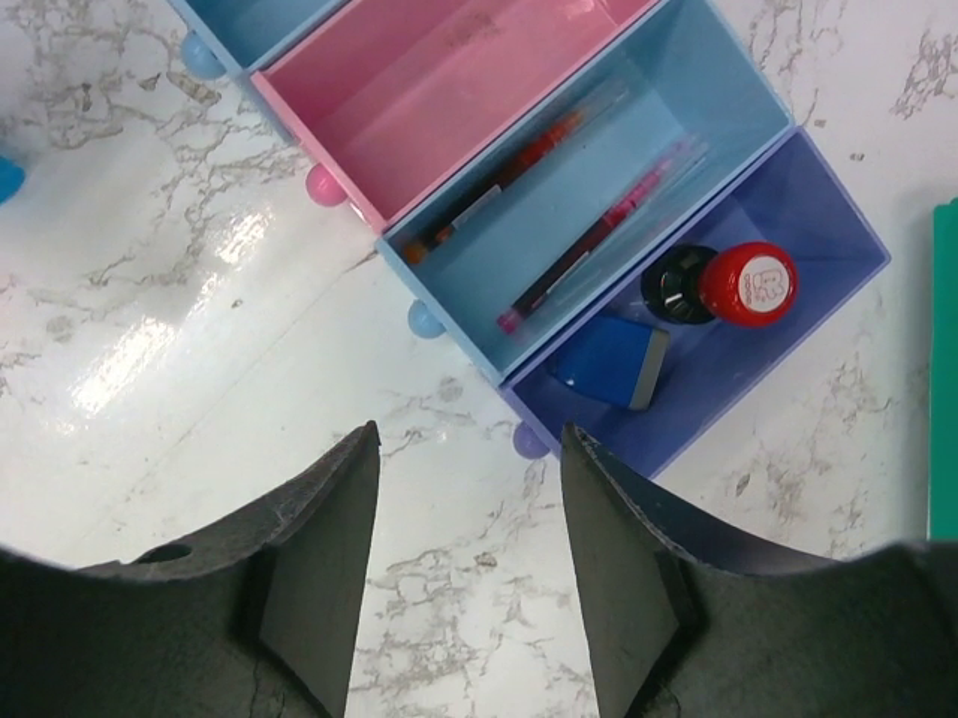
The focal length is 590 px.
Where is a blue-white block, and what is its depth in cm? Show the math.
Location: (606, 359)
Endpoints: (593, 399), (621, 317)
Size in pixels = √((621 - 593)² + (399 - 317)²) = 87 px
Actual size ≈ 4.3 cm
Depth = focal length · actual size / size in pixels = 590 · 4.3 / 87 = 29.2 cm
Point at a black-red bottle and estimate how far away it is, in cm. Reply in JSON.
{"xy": [726, 284], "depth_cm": 24.0}
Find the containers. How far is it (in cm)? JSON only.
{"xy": [449, 90], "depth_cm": 29.2}
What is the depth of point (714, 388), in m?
0.267
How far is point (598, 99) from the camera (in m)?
0.298
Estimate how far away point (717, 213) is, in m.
0.311
